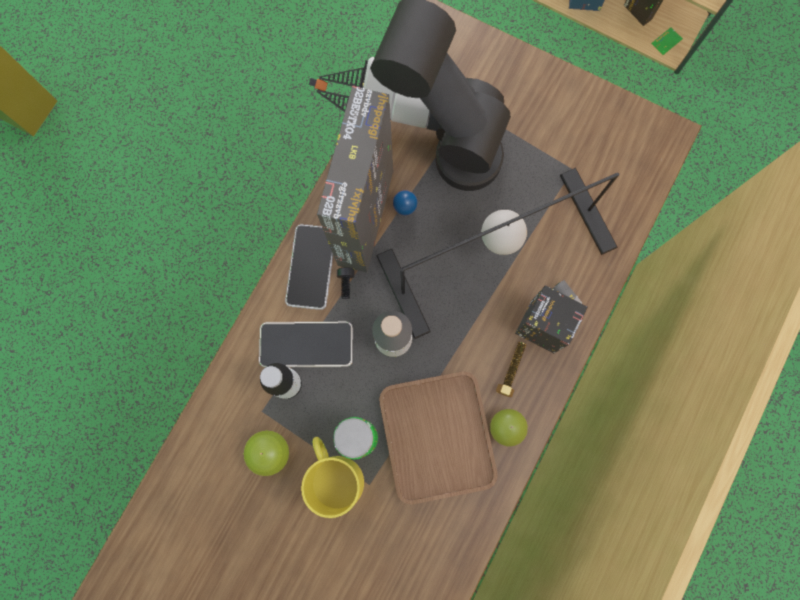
Is the gap between the camera and the phone seen at [309, 269] smaller than 600 millimetres? (Y/N)
N.
Report the depth value at the spot at [316, 293].
Close to 1217 millimetres.
I need the depth offset of the spot at [301, 195] relative to the jar seen at [355, 438], please.
Depth difference is 1057 millimetres.
Give me the range from the camera to the box seen at [551, 320].
The depth is 1090 millimetres.
Roughly how far is the jar seen at [355, 438] from the phone seen at [309, 269] in the actual scene?
Close to 326 millimetres.
What distance is the spot at [434, 412] from the camera at?
Around 1181 millimetres.
From where this photo was taken, how far away is the spot at [320, 251]?
About 1231 millimetres.
Depth reading at the spot at [313, 286]?
Roughly 1219 millimetres from the viewpoint.
